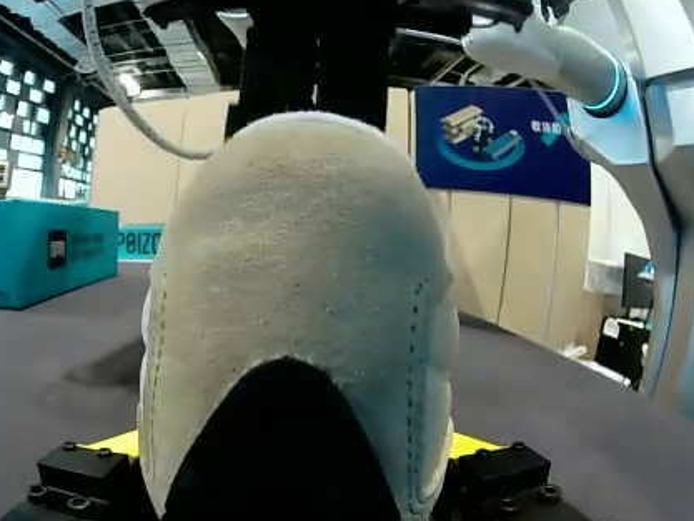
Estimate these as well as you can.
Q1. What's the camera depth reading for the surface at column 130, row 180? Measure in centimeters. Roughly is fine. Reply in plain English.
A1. Close to 221 centimetres.

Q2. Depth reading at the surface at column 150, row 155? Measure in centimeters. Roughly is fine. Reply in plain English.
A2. Roughly 222 centimetres.

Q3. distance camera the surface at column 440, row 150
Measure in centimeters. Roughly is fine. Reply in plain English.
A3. The camera is 192 centimetres from the surface at column 440, row 150.

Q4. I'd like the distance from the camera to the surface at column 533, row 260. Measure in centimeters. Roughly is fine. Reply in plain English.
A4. Close to 234 centimetres.

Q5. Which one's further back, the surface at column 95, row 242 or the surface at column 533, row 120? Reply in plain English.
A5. The surface at column 533, row 120, by depth.

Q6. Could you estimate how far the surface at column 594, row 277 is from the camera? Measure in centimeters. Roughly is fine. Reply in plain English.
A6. Looks like 241 centimetres.

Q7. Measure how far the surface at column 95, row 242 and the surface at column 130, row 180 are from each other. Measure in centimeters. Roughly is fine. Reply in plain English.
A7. I'd say 212 centimetres.

